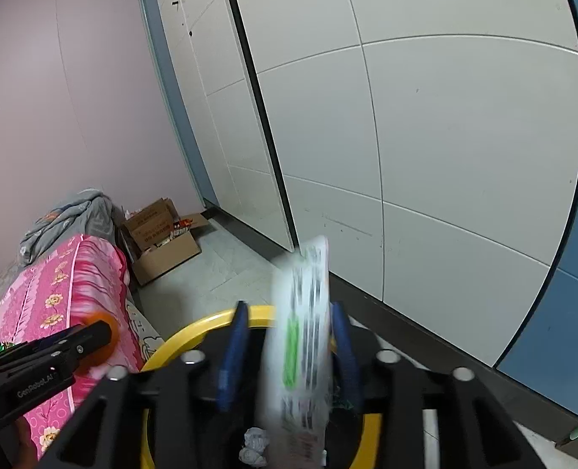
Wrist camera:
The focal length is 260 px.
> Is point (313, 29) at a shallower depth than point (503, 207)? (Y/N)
N.
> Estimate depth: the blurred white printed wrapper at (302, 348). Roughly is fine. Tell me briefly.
The depth is 94 mm.
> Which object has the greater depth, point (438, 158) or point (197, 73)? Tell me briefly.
Point (197, 73) is further away.
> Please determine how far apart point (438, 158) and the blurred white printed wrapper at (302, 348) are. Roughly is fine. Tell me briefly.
Straight line: 391 mm.
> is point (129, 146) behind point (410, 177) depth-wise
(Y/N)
Y.
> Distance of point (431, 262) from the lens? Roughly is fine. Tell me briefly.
469 mm, roughly.
